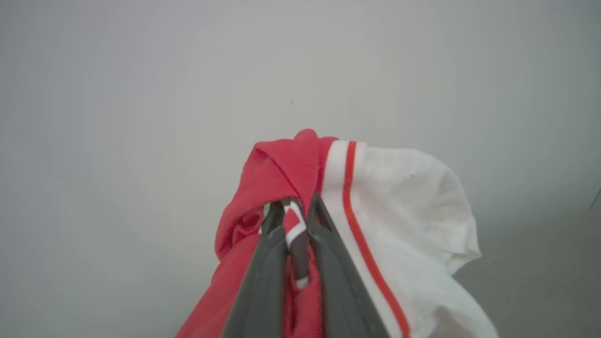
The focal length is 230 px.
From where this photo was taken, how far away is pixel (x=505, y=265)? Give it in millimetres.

388

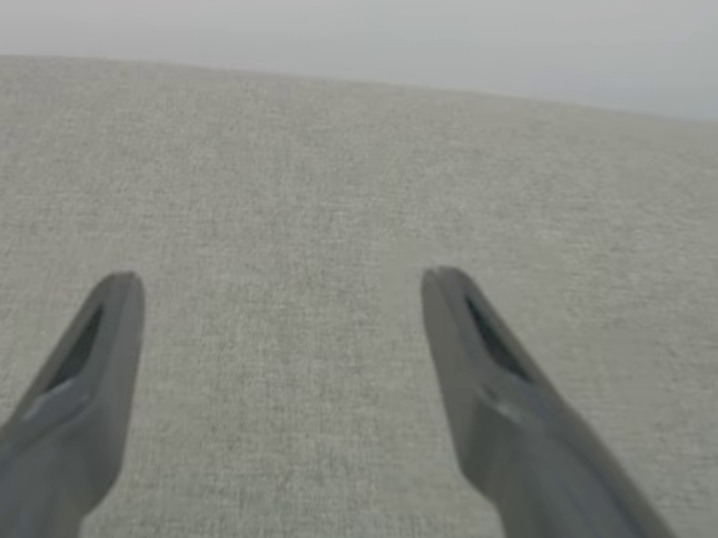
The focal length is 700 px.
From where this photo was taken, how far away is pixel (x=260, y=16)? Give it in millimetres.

496

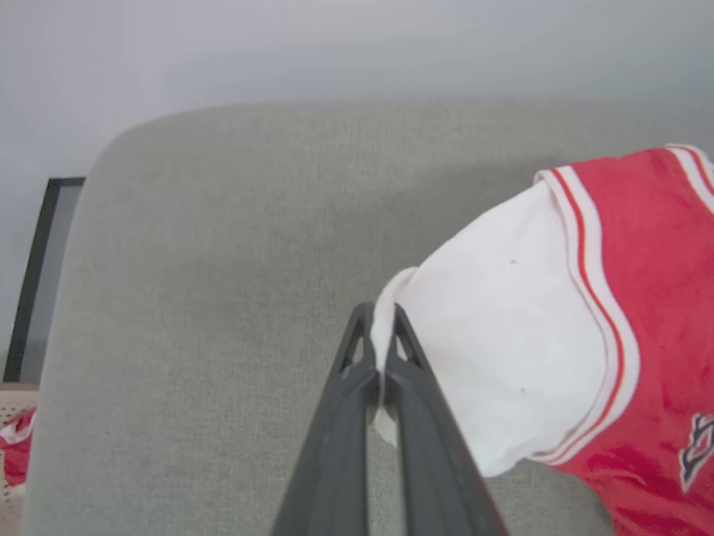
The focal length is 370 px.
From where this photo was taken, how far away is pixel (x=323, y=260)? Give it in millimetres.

281

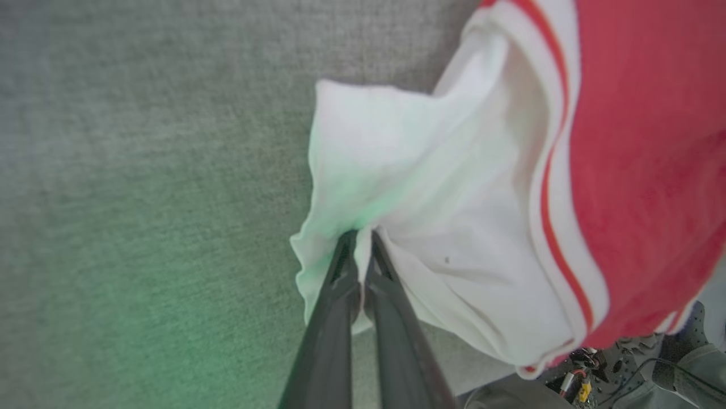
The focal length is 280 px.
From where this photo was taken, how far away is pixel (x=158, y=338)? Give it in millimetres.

77

